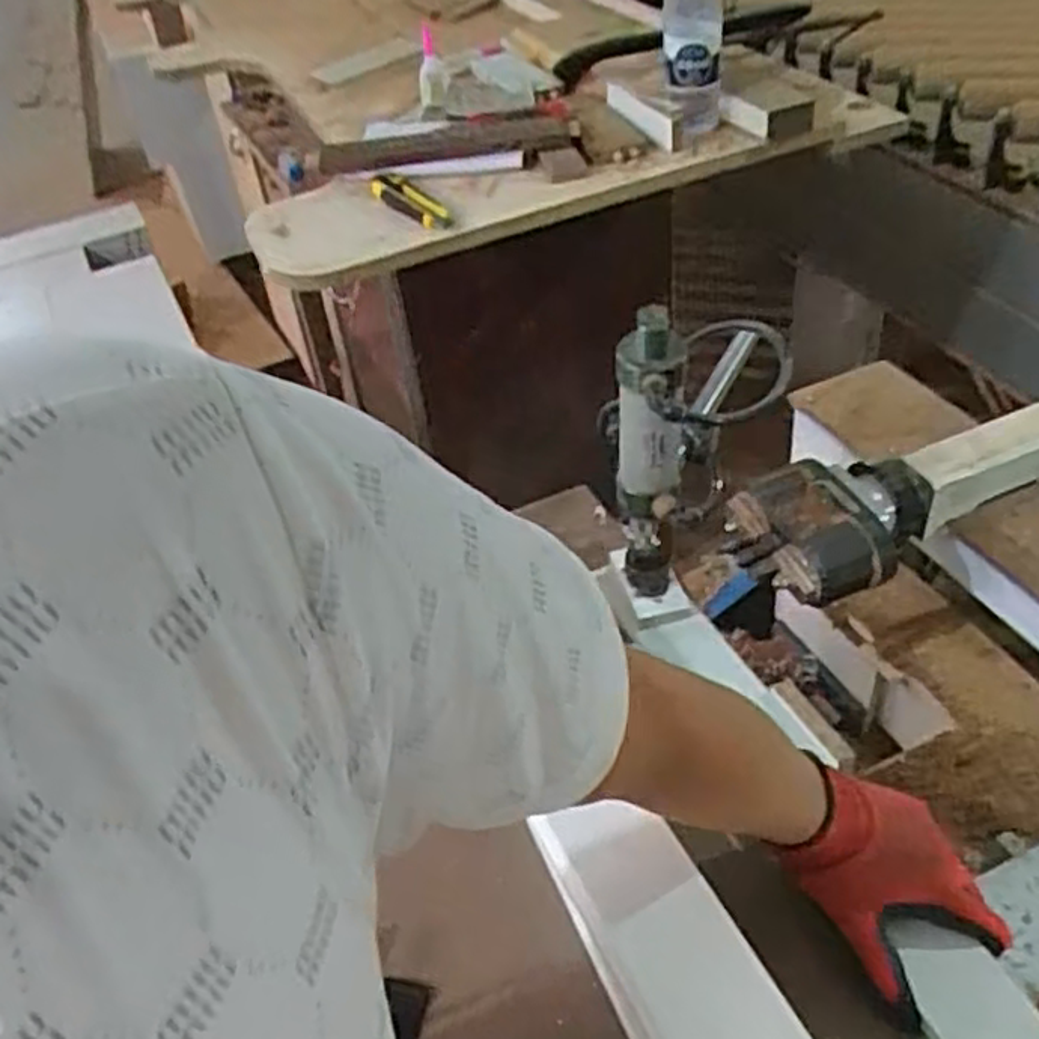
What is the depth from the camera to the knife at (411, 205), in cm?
107.8
